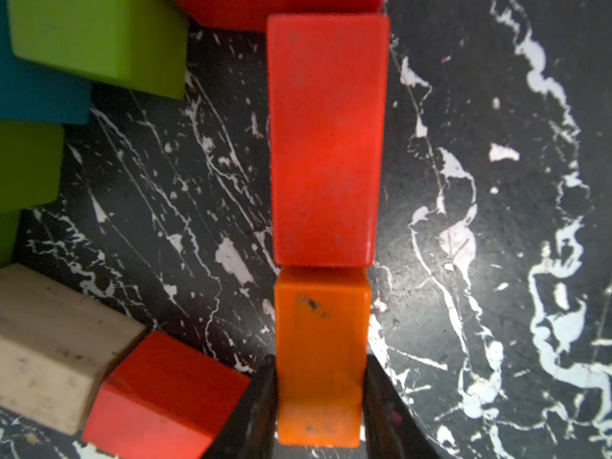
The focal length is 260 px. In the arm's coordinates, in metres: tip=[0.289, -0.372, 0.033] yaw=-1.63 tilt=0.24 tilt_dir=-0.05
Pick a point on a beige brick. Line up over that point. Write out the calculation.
Beige brick: pixel (33, 341)
Where the gripper would land: (322, 370)
Error right in the picture ≈ -0.101 m
Error up in the picture ≈ 0.014 m
Picture right, in the arm's axes = (cos(yaw), sin(yaw)) = (cos(-1.63), sin(-1.63)) = (-0.059, -0.998)
Picture up, in the arm's axes = (-sin(yaw), cos(yaw)) = (0.998, -0.059)
Move = error right * picture right + error up * picture up = -0.101 * (-0.059, -0.998) + 0.014 * (0.998, -0.059) = (0.020, 0.100) m
Target = tip + move = (0.289, -0.372) + (0.020, 0.100) = (0.309, -0.272) m
Length of the move = sqrt(0.020^2 + 0.100^2) = 0.102 m
Already lined up (within 0.02 m)? 0.102 >= 0.02, so no
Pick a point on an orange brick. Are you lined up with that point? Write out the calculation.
Orange brick: pixel (322, 337)
Where the gripper would land: (322, 370)
Error right in the picture ≈ 0.001 m
Error up in the picture ≈ 0.022 m
Picture right, in the arm's axes = (cos(yaw), sin(yaw)) = (cos(-1.63), sin(-1.63)) = (-0.059, -0.998)
Picture up, in the arm's axes = (-sin(yaw), cos(yaw)) = (0.998, -0.059)
Move = error right * picture right + error up * picture up = 0.001 * (-0.059, -0.998) + 0.022 * (0.998, -0.059) = (0.022, -0.002) m
Target = tip + move = (0.289, -0.372) + (0.022, -0.002) = (0.311, -0.374) m
Length of the move = sqrt(0.022^2 + (-0.002)^2) = 0.022 m
Lined up (within 0.02 m)? 0.022 >= 0.02, so no
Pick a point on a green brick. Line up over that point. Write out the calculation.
Green brick: pixel (96, 43)
Where the gripper would land: (322, 370)
Error right in the picture ≈ -0.053 m
Error up in the picture ≈ 0.097 m
Picture right, in the arm's axes = (cos(yaw), sin(yaw)) = (cos(-1.63), sin(-1.63)) = (-0.059, -0.998)
Picture up, in the arm's axes = (-sin(yaw), cos(yaw)) = (0.998, -0.059)
Move = error right * picture right + error up * picture up = -0.053 * (-0.059, -0.998) + 0.097 * (0.998, -0.059) = (0.100, 0.047) m
Target = tip + move = (0.289, -0.372) + (0.100, 0.047) = (0.389, -0.325) m
Length of the move = sqrt(0.100^2 + 0.047^2) = 0.110 m
Already lined up (within 0.02 m)? 0.110 >= 0.02, so no
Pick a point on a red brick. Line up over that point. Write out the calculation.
Red brick: pixel (326, 138)
Where the gripper would land: (322, 370)
Error right in the picture ≈ 0.002 m
Error up in the picture ≈ 0.076 m
Picture right, in the arm's axes = (cos(yaw), sin(yaw)) = (cos(-1.63), sin(-1.63)) = (-0.059, -0.998)
Picture up, in the arm's axes = (-sin(yaw), cos(yaw)) = (0.998, -0.059)
Move = error right * picture right + error up * picture up = 0.002 * (-0.059, -0.998) + 0.076 * (0.998, -0.059) = (0.076, -0.006) m
Target = tip + move = (0.289, -0.372) + (0.076, -0.006) = (0.365, -0.378) m
Length of the move = sqrt(0.076^2 + (-0.006)^2) = 0.076 m
Already lined up (within 0.02 m)? 0.076 >= 0.02, so no
